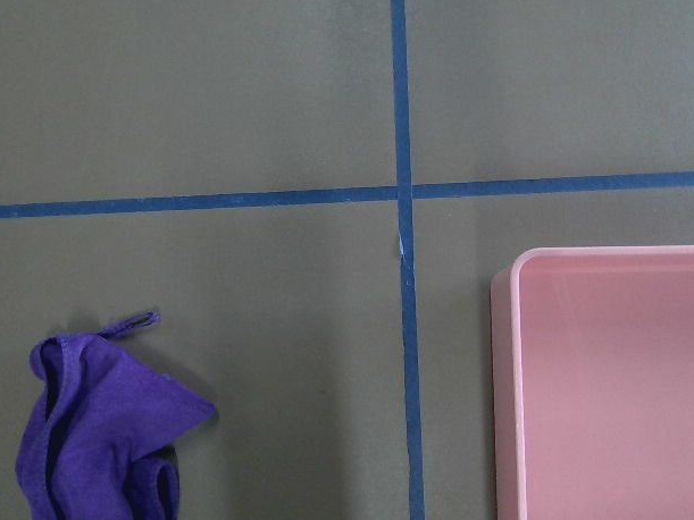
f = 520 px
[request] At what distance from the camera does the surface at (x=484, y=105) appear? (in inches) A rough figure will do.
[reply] 14 inches
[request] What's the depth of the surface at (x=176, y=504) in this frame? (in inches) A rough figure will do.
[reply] 15 inches
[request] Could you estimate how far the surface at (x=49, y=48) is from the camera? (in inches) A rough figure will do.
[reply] 16 inches
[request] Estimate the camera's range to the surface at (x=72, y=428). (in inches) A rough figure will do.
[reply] 13 inches
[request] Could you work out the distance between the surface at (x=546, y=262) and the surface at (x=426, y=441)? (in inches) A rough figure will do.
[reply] 6 inches
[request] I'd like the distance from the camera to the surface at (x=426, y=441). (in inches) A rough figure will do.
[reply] 14 inches
